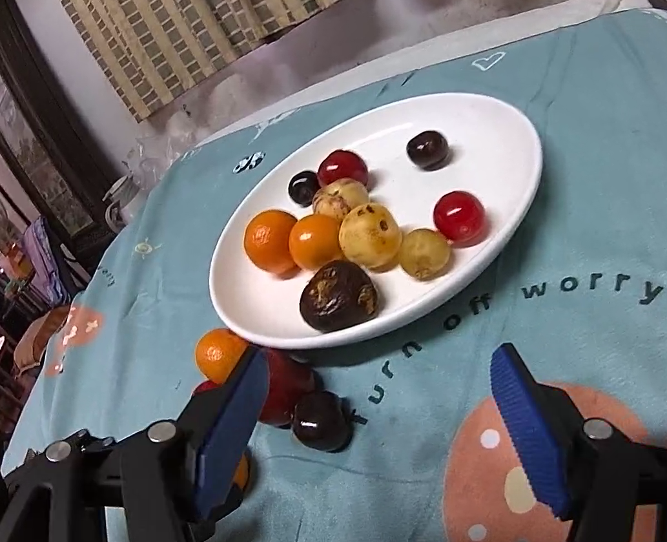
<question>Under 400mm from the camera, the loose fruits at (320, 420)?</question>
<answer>yes</answer>
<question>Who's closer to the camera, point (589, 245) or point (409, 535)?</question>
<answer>point (409, 535)</answer>
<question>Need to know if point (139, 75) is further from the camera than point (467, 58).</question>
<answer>yes</answer>
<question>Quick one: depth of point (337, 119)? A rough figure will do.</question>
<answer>465mm</answer>
